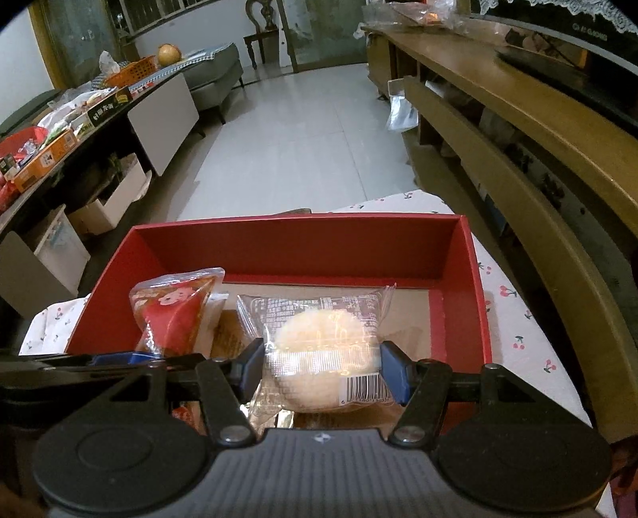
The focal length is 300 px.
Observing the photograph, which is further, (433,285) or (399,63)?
(399,63)

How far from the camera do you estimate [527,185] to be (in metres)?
0.237

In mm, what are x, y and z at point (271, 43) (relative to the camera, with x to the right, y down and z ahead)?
(-513, -2387, 2294)

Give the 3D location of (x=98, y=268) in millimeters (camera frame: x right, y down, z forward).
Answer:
(-557, -25, 592)

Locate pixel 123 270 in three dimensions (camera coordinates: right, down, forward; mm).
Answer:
(-180, -8, 227)

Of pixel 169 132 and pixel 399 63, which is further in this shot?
pixel 169 132

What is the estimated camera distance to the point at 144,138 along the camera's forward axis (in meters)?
0.779

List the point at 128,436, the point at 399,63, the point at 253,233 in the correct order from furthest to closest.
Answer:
1. the point at 399,63
2. the point at 253,233
3. the point at 128,436

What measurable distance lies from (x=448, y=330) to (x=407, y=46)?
54.6cm

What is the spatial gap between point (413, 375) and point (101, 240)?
2.831 feet

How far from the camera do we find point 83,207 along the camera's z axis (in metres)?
0.619

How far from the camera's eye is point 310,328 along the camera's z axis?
0.145 metres

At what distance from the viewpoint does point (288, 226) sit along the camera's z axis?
8.27 inches

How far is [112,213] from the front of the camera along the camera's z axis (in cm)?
65.1

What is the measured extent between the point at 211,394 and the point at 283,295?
177 mm

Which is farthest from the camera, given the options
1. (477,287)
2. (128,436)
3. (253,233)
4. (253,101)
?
(253,101)

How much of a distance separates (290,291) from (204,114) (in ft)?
5.303

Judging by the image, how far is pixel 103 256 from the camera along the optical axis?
0.617m

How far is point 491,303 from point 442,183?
1.372 feet

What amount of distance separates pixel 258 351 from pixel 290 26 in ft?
8.763

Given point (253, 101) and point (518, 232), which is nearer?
point (518, 232)

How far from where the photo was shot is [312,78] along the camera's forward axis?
1.716 metres

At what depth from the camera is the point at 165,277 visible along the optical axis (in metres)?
0.215
